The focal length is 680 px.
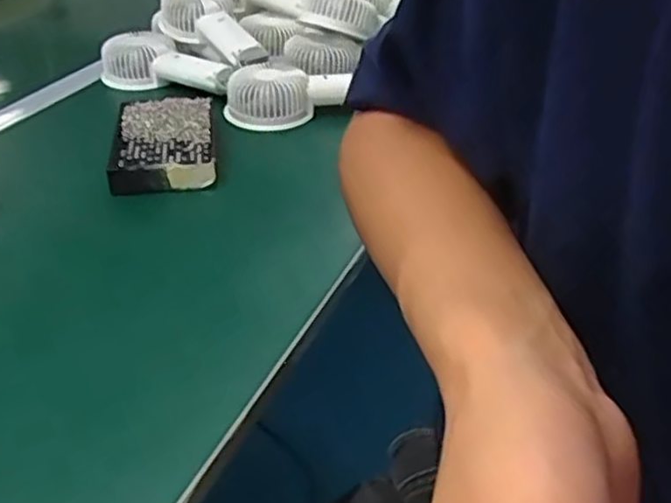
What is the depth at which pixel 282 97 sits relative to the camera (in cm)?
65.4

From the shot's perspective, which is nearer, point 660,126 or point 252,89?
point 660,126

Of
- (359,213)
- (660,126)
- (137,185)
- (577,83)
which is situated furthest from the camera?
(137,185)

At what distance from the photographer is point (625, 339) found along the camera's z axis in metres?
0.257

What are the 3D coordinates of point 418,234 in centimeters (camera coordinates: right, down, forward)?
(3.7, -0.8, 30.9)

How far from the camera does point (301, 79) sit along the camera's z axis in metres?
0.667

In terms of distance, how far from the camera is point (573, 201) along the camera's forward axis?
0.885ft

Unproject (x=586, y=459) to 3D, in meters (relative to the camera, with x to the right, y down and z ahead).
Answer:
(0.064, 0.053, 0.179)

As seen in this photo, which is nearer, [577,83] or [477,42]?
[577,83]

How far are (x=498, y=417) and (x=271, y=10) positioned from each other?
728mm

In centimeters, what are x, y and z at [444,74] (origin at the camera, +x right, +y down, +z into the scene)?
(4.9, -8.0, 30.9)

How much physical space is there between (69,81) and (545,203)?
2.015ft

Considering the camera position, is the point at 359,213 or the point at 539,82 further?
the point at 359,213

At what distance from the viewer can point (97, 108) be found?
28.47 inches

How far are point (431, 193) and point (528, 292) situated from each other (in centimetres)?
7.9

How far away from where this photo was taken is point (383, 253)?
32.9 centimetres

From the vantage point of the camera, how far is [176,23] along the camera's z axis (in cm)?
76.4

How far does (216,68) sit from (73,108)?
0.159 meters

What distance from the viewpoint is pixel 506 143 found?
0.973 ft

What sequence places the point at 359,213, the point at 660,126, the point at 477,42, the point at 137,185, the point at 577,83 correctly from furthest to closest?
1. the point at 137,185
2. the point at 359,213
3. the point at 477,42
4. the point at 577,83
5. the point at 660,126

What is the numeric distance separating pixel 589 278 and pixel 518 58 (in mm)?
91

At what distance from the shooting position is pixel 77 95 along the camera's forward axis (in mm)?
727

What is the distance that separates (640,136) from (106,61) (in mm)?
629
